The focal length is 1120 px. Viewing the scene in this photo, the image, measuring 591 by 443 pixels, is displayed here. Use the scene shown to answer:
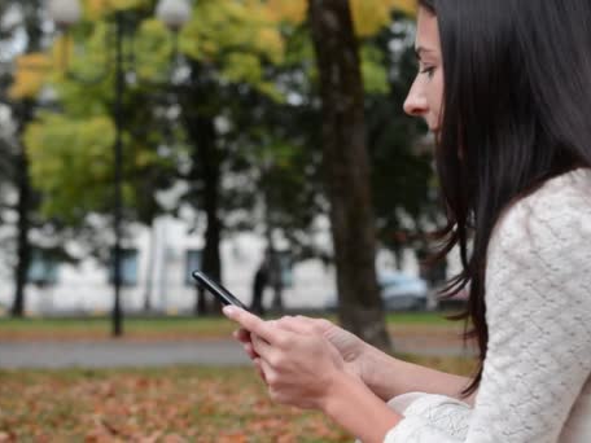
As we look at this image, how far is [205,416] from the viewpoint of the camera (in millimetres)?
7063

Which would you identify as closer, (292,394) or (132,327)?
(292,394)

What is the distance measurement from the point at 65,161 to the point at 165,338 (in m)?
12.3

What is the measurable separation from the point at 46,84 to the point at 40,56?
0.96 metres

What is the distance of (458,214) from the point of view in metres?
2.13

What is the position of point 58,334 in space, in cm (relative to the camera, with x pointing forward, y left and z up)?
(2182, 458, -219)

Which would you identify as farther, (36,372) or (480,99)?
(36,372)

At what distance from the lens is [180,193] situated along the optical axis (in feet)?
113

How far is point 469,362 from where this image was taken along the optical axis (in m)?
12.5

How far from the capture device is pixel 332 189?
12.1 m

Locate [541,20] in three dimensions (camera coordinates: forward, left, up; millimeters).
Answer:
(1877, -413, 339)

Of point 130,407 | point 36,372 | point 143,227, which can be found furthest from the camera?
point 143,227

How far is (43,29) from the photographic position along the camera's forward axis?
1424 inches

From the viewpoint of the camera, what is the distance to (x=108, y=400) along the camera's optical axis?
818 cm

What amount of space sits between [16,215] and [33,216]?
1.08 meters

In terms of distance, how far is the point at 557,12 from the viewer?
1.90 metres

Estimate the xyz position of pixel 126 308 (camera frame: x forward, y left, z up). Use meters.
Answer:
(50.61, 7.60, -3.93)

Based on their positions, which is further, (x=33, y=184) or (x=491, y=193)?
(x=33, y=184)

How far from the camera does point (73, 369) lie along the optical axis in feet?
39.2

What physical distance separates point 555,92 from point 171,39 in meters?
28.5

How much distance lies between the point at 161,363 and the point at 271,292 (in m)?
38.4

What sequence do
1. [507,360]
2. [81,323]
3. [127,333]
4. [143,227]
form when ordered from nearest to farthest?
[507,360] < [127,333] < [81,323] < [143,227]

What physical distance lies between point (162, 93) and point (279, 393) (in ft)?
98.6
